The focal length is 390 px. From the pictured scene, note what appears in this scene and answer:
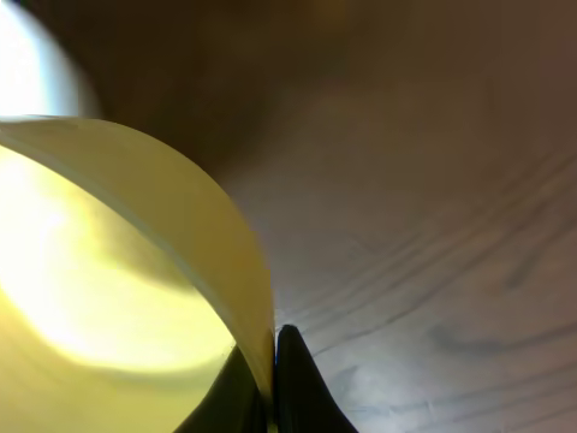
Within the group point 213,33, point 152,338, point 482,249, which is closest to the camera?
point 152,338

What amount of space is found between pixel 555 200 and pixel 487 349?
0.310 ft

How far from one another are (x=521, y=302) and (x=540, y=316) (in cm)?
1.5

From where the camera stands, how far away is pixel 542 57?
211mm

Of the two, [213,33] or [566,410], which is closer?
[213,33]

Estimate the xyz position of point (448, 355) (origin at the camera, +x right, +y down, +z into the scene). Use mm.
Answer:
(96, 83, 239)

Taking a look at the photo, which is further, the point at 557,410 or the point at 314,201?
the point at 557,410

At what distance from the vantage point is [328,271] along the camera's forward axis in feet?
0.755

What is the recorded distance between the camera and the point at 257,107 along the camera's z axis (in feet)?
0.703

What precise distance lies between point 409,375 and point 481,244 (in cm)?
9.0

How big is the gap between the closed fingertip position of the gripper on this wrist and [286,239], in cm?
13.4

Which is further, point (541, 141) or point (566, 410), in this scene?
point (566, 410)

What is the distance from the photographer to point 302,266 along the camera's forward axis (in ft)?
0.753

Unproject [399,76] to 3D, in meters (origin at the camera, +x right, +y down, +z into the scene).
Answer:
(0.059, -0.075, 0.212)

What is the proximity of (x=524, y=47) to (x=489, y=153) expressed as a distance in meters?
0.057

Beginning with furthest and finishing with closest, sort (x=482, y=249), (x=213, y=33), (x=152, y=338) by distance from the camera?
(x=482, y=249) > (x=213, y=33) > (x=152, y=338)

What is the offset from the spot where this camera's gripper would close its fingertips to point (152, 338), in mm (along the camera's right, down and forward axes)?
(-46, 12, 50)

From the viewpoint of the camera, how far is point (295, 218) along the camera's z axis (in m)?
0.225

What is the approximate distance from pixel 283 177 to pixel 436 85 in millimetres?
96

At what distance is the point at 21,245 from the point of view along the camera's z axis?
0.134m

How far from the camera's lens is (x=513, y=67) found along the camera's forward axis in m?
0.212

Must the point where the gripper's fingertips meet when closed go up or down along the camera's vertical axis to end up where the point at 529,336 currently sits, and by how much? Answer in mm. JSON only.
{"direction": "down", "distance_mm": 36}

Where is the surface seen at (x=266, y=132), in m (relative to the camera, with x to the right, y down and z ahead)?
(-0.013, -0.046, 0.217)

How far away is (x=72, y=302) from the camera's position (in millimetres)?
143

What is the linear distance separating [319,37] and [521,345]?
8.38 inches

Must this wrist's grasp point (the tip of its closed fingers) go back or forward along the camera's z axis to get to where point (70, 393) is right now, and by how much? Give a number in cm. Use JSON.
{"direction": "forward", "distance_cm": 4.5}

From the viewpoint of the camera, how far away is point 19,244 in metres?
0.133
